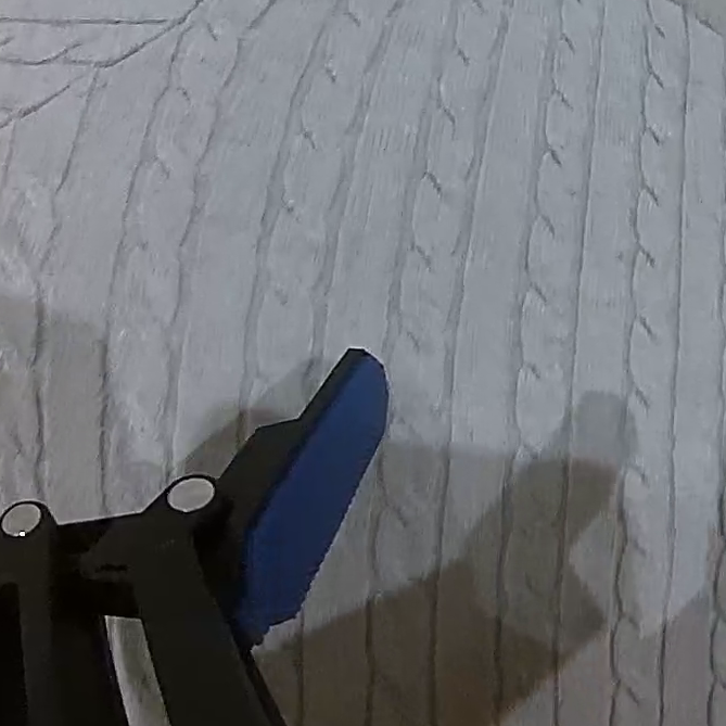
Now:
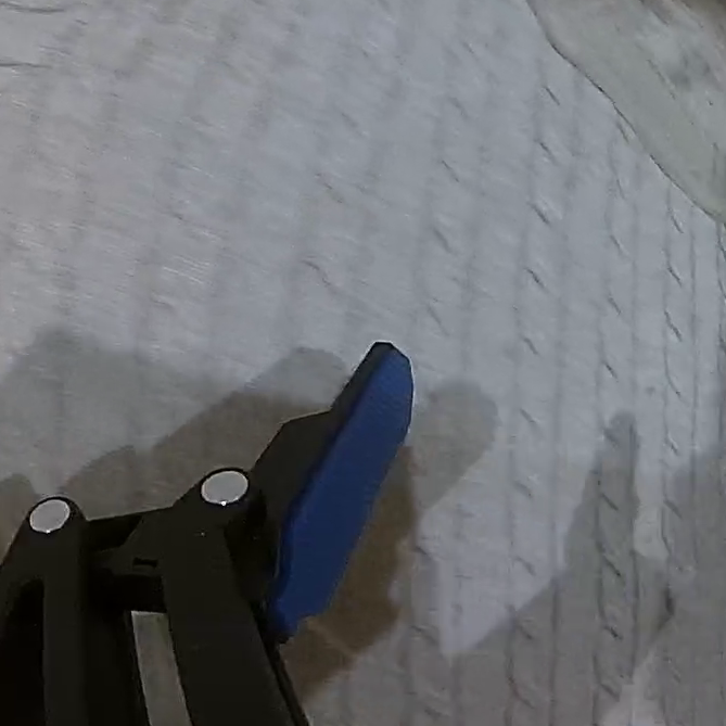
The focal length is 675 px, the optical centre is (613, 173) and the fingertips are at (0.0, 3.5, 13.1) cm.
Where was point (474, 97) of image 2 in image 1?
[582, 30]
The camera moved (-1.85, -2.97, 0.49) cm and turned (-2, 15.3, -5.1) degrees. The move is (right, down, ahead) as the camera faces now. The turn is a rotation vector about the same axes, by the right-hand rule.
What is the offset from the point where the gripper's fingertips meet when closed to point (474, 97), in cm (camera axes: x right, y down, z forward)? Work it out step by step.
Same point in image 1: (582, 30)
Lens distortion: small
With the camera's turn undone = (582, 30) rotated by (2, -15.3, 5.1) degrees = (409, -13)
Disparity in y = -13 - 97 = -110 px
Pixels from centre = -13 - 173 = -186 px
Depth = (focal length * move down - pixels from centre * move ahead) / disparity = (675 * (-2.97) - (-186) * 0.49) / (-110) = (-2004.75 - (-91.14)) / (-110) = -1913.61 / (-110) = 17.4 cm
Right of the camera = (x - centre x) * depth / focal length = (474 - 613) * 17.4 / 675 = -3.6 cm
Down from the camera = (y - centre y) * depth / focal length = (97 - 173) * 17.4 / 675 = -2.0 cm
From the fingertips = (right, down, depth) - fingertips = (-3.6, -2.0, 17.4) - (0.0, 3.5, 13.1) = (-3.6, -5.5, 4.3) cm
Between the fingers? no
